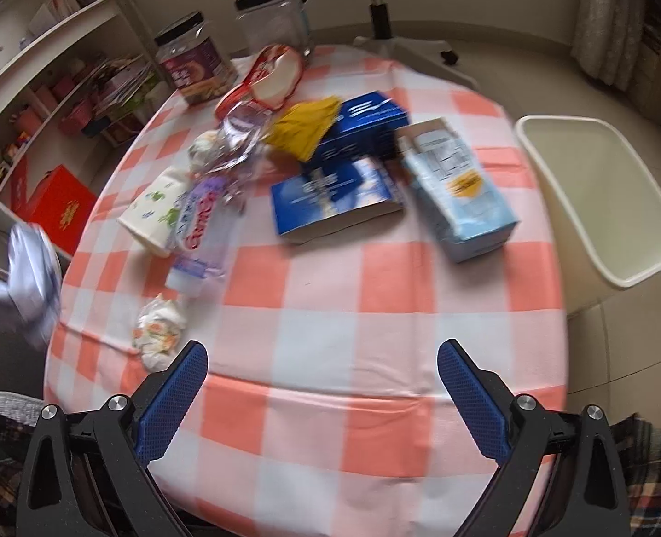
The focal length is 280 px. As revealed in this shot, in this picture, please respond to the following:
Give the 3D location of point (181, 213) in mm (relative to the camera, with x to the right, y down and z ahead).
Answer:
(-111, -41, 188)

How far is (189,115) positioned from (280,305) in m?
0.376

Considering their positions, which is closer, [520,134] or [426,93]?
[520,134]

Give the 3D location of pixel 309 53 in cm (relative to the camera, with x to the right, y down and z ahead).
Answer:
(-3.3, -35.7, 37.1)

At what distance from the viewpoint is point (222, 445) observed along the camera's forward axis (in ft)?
0.550

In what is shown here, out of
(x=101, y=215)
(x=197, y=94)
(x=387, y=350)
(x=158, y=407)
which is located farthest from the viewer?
(x=197, y=94)

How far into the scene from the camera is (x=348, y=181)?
0.711 feet

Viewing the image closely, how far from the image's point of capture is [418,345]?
17.4 cm

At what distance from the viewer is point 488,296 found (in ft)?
0.580

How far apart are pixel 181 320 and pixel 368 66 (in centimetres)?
39.2

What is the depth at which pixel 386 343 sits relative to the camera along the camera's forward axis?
0.179m

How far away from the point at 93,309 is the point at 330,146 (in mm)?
320

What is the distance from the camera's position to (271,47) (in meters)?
0.300

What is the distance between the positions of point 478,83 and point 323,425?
0.986 meters

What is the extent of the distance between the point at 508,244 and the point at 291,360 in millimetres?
184

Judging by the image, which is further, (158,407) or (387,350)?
(387,350)

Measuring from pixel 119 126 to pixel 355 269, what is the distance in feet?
4.843

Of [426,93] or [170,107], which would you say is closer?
[426,93]

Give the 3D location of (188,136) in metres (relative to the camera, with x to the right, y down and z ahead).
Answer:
(-0.205, -0.191, 0.341)

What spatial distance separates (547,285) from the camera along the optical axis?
6.66 inches

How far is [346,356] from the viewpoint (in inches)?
7.10

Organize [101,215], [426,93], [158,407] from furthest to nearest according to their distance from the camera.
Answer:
[101,215]
[426,93]
[158,407]

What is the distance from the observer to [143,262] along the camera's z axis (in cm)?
25.5
